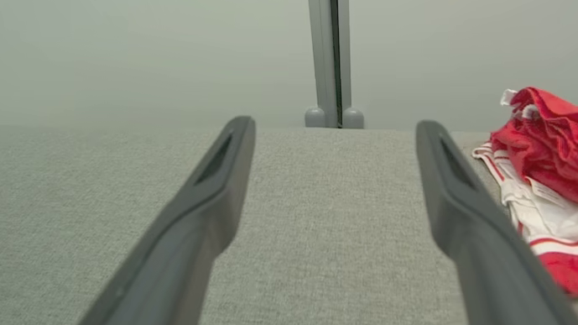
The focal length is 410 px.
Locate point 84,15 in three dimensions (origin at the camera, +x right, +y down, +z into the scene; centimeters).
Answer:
(-37.5, -27.1, 77.0)

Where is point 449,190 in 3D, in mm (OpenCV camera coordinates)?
(32, 6, 81)

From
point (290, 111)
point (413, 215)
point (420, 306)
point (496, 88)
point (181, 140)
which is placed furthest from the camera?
point (290, 111)

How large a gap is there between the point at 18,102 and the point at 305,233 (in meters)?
0.869

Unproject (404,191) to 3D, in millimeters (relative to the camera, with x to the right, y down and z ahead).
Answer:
(99, 25, 351)

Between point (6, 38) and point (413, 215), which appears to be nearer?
point (413, 215)

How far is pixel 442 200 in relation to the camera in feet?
0.270

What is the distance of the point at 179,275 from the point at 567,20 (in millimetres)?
712

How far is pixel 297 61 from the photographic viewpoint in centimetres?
72.2

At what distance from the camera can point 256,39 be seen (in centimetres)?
71.7

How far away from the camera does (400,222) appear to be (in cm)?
31.9

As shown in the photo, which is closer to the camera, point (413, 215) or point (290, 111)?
point (413, 215)

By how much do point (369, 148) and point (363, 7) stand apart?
1.061 ft

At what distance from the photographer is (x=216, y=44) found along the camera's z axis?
739 millimetres

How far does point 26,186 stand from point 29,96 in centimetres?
59.9

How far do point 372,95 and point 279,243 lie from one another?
1.565 feet

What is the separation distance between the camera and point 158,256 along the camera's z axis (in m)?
0.074

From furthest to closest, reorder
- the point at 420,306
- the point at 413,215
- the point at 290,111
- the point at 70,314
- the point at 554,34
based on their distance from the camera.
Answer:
the point at 290,111
the point at 554,34
the point at 413,215
the point at 70,314
the point at 420,306

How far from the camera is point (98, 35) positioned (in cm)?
78.8

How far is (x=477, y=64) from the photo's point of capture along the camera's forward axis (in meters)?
0.645

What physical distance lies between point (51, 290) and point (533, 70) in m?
0.691

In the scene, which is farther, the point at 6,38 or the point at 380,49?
the point at 6,38

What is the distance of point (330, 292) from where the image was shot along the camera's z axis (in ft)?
0.902
